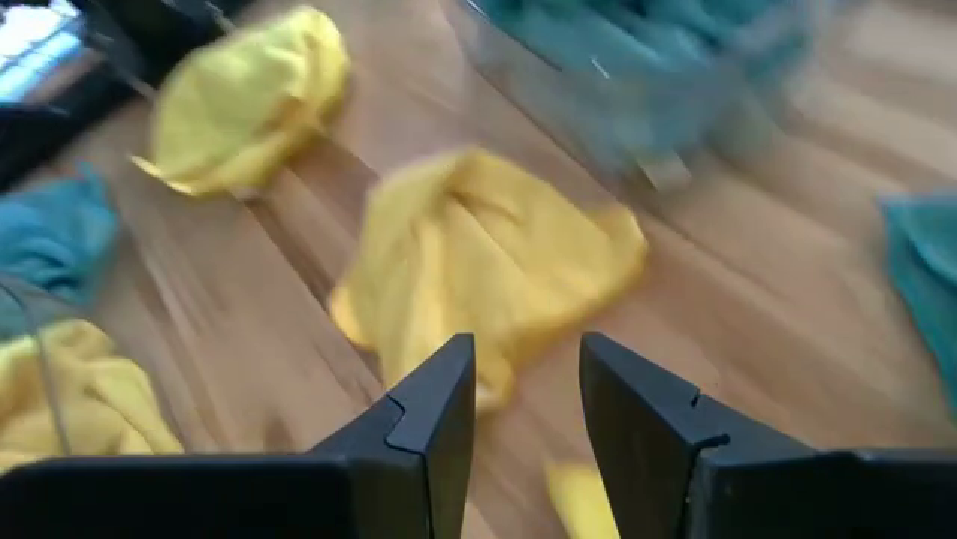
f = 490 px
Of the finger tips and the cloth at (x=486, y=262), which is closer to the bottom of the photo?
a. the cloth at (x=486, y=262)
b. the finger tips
b
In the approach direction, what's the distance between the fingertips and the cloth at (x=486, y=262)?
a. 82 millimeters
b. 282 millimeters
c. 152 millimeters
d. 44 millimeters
c
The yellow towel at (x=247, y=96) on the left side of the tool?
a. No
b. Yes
b
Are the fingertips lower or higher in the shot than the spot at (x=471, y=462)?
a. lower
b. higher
b
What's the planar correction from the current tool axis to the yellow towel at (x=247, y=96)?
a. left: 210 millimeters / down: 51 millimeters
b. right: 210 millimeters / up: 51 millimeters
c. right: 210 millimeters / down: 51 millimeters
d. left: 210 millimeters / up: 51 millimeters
d
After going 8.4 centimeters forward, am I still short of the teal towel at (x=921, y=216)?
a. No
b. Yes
b
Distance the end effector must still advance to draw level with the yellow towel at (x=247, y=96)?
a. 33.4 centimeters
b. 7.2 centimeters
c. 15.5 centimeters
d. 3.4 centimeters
a
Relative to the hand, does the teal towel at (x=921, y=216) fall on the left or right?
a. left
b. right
b
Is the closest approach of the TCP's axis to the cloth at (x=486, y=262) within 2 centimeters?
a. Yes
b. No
b
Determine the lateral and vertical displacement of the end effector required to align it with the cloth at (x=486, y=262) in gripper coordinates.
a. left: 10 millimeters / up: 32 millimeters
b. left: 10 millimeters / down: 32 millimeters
b
